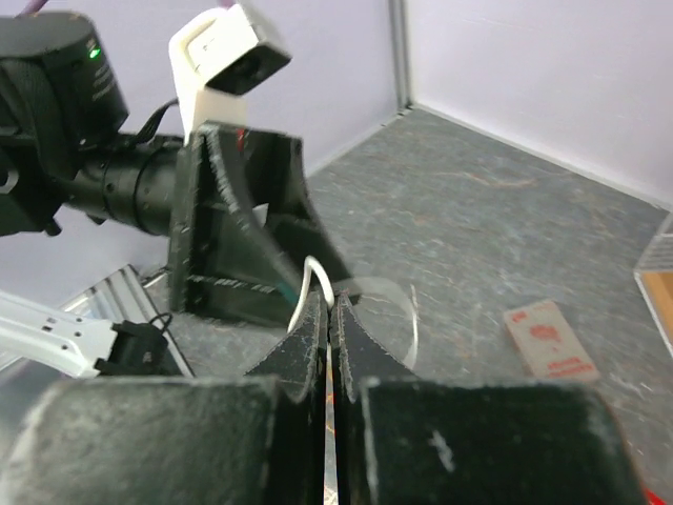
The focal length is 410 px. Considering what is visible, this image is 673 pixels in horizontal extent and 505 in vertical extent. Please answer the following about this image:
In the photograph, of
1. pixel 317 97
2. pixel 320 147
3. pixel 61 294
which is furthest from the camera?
pixel 320 147

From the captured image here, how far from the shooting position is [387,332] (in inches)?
22.95

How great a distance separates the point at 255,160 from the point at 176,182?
0.201 ft

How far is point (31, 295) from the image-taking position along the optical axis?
0.701 metres

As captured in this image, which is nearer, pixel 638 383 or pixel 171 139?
pixel 171 139

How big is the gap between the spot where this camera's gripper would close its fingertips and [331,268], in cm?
11.7

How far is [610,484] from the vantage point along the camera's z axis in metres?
0.029

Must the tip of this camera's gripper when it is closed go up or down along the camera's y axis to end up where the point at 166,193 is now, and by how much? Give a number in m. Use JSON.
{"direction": "up", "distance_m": 0.052}

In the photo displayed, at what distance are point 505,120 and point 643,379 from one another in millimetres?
528

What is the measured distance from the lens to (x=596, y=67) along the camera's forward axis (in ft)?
2.040

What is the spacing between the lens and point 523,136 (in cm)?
79.0

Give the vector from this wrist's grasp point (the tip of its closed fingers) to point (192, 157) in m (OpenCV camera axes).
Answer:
(-0.065, -0.064, 0.047)

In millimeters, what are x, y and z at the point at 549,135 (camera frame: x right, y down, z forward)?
(394, -216, 747)

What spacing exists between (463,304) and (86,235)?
634 mm

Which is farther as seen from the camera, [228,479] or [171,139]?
[171,139]

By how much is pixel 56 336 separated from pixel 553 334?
22.66 inches

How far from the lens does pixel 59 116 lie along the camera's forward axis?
0.687ft

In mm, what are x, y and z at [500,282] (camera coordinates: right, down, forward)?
(242, 43, 600)

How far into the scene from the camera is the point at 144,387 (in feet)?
0.111

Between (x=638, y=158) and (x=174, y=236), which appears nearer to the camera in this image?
(x=174, y=236)

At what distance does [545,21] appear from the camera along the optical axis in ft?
2.115

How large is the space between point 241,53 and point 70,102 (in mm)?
91

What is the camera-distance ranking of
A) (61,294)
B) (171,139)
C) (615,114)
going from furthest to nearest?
1. (61,294)
2. (615,114)
3. (171,139)

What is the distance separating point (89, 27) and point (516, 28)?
0.699 m

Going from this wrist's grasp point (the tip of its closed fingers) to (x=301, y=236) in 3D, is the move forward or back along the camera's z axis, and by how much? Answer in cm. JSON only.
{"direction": "forward", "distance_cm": 12.0}

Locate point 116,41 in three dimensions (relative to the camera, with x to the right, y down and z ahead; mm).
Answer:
(-314, -304, 584)

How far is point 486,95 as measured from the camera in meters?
0.809
